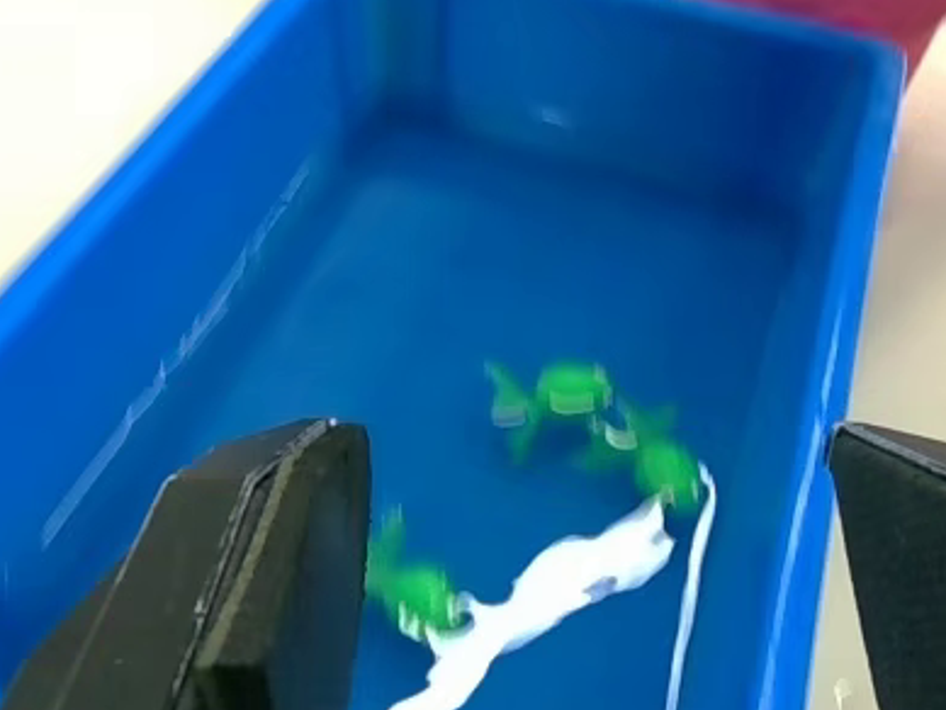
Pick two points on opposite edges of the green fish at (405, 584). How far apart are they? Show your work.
Real span ≈ 1.4 cm
Edge pixels: (380, 603), (429, 567)
Apparent span = √((429 - 380)² + (603 - 567)²) = 61 px
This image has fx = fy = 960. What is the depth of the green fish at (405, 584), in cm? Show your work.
Depth = focal length · real span / apparent span = 960 · 1.4 / 61 = 22.0 cm
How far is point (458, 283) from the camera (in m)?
0.287
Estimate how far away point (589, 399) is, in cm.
25.7
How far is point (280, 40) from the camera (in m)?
0.259
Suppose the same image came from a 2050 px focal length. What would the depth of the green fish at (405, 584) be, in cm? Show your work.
Depth = focal length · real span / apparent span = 2050 · 1.4 / 61 = 47.0 cm
